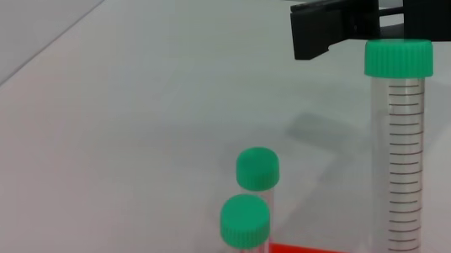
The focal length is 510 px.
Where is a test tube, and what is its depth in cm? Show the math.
Position in the image: (246, 220)
Edge pixels: (220, 224), (269, 224)
Size in the image = 269 - 220 = 49 px
Actual size ≈ 2.0 cm
Distance from the camera = focal length * actual size / size in the image = 510 * 2.0 / 49 = 20.8 cm
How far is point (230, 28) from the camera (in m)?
0.670
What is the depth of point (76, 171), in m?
0.409
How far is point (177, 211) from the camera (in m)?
0.375
